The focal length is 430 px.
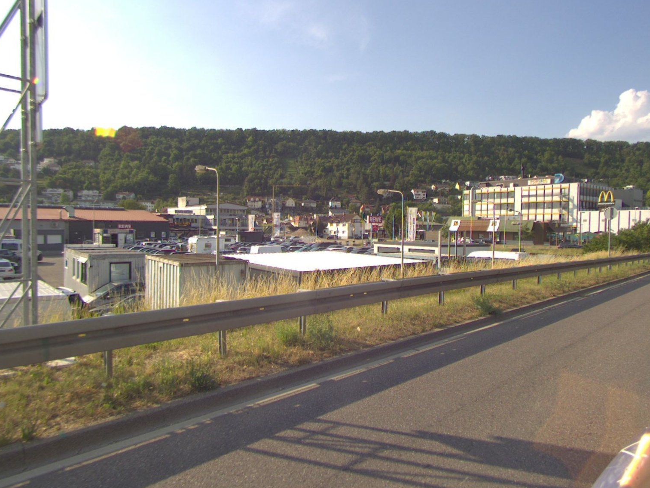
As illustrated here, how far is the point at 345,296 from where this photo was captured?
6112 mm

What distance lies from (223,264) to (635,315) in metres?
10.4

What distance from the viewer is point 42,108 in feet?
13.7

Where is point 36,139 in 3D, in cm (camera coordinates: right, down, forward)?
(-300, -104, 421)

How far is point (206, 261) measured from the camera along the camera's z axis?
12861 millimetres

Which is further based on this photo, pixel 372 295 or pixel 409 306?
pixel 409 306

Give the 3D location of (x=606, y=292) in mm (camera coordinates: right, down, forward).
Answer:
(8036, 1335, 12916)

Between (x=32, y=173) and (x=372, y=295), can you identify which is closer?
(x=32, y=173)

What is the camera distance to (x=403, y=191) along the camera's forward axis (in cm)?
1981

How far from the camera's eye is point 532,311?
369 inches

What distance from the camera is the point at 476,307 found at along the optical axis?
8.11 metres

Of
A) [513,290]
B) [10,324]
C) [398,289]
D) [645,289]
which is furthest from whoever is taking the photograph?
[645,289]

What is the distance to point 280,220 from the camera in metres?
75.1

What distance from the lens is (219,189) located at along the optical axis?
42.6 feet

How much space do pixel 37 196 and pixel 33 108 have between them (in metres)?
0.88

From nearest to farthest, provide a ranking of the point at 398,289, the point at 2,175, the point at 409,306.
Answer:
1. the point at 2,175
2. the point at 398,289
3. the point at 409,306

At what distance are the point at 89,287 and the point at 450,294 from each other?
17.2 meters

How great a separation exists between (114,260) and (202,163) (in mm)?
9829

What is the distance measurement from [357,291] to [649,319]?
20.0 ft

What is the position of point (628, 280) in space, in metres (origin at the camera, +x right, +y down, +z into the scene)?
(11.30, 1.30, 16.91)

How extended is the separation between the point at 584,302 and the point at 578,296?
1299 millimetres

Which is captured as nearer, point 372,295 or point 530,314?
point 372,295

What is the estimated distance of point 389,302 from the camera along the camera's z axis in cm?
849
